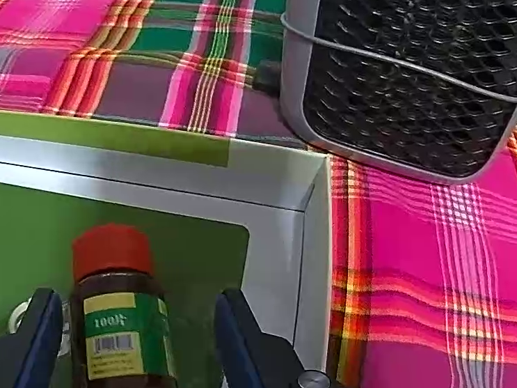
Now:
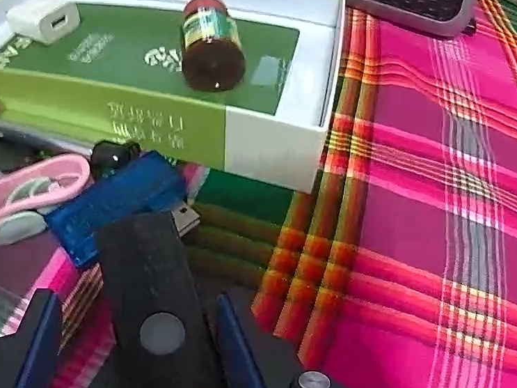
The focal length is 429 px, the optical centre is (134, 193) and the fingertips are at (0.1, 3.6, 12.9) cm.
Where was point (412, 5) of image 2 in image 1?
[422, 161]
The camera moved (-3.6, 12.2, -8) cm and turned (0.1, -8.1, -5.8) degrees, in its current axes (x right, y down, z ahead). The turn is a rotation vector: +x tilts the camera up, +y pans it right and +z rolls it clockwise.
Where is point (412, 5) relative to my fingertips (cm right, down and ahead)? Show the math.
Same point in image 1: (422, 161)
Lens distortion: too large to triangulate
Depth ~ 21.7 cm
Right of the camera ~ 18.2 cm
Down from the camera ~ -12.2 cm
From the fingertips = (right, down, depth) - fingertips = (18.2, -12.2, 21.7) - (0.1, 3.6, 12.9) = (18.1, -15.8, 8.8) cm
Between the fingers? no
